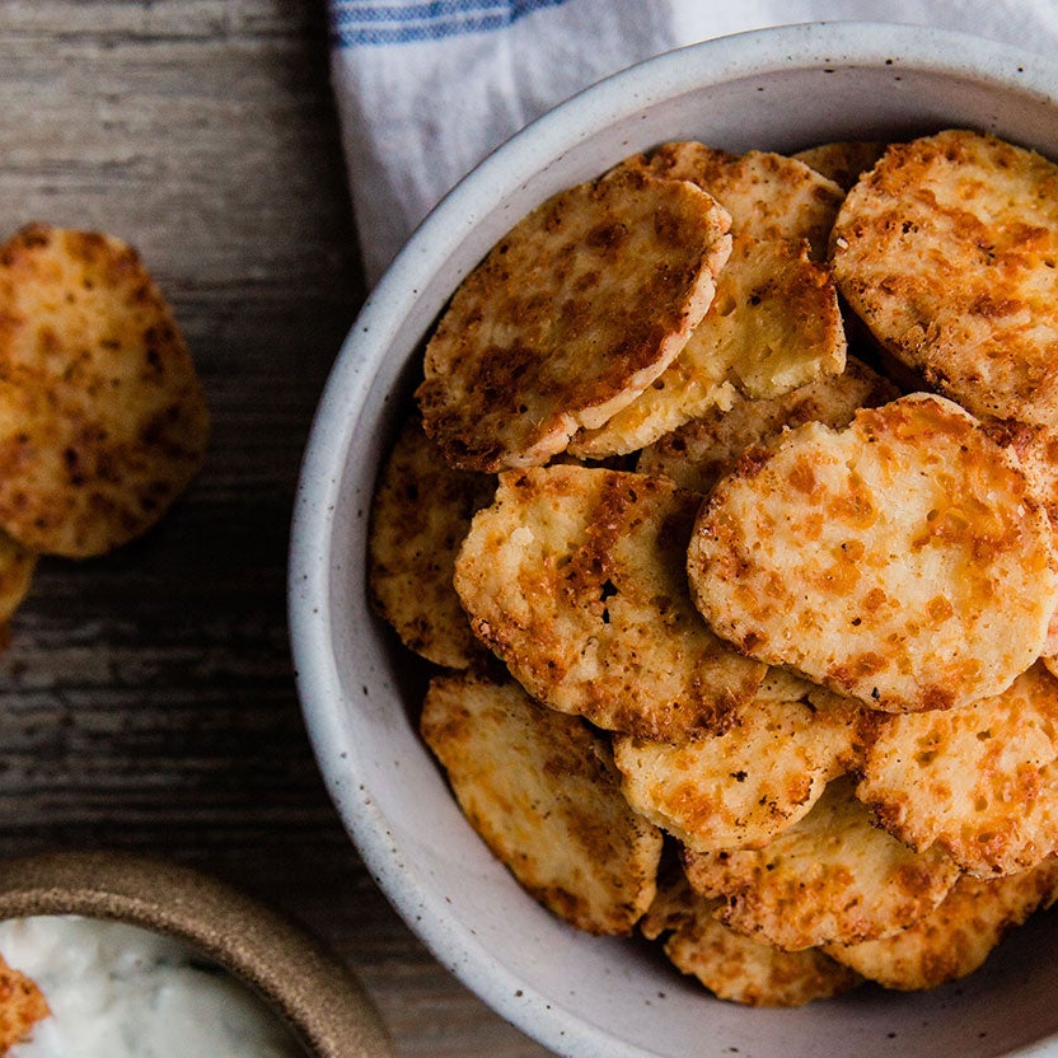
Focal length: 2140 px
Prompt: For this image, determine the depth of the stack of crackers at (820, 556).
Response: 0.295 meters or so.

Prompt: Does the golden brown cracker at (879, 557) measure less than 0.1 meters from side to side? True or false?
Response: True

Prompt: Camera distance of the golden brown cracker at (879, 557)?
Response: I'd say 0.295 meters.

